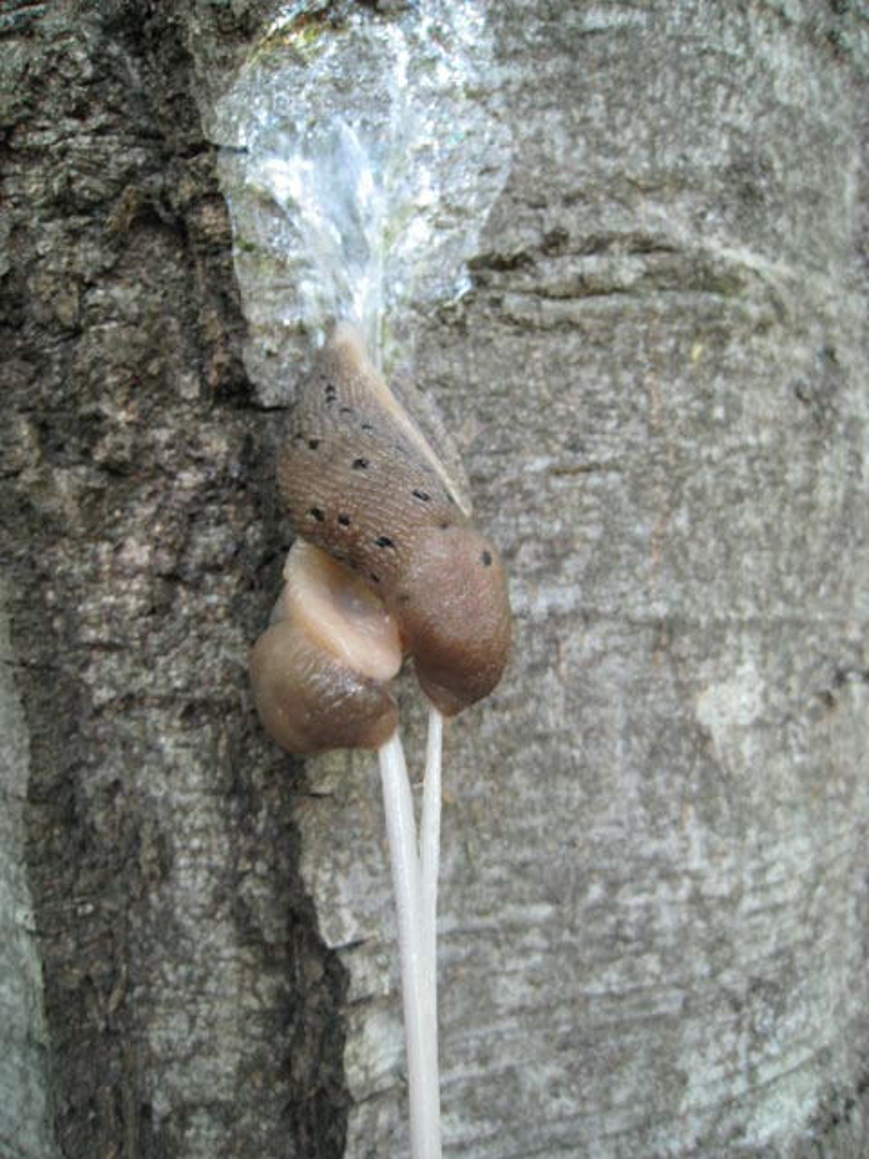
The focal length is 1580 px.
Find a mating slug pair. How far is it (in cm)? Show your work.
Position in the image: (373, 571)
Opposite edges: (352, 328), (377, 745)
Size in the image = √((377 − 352)² + (745 − 328)²) = 418 px
True size ≈ 7.5 cm
Depth = focal length × true size / size in the image = 1580 × 7.5 / 418 = 28.3 cm
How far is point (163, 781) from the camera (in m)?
0.301
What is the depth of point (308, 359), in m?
0.295
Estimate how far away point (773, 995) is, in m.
0.321
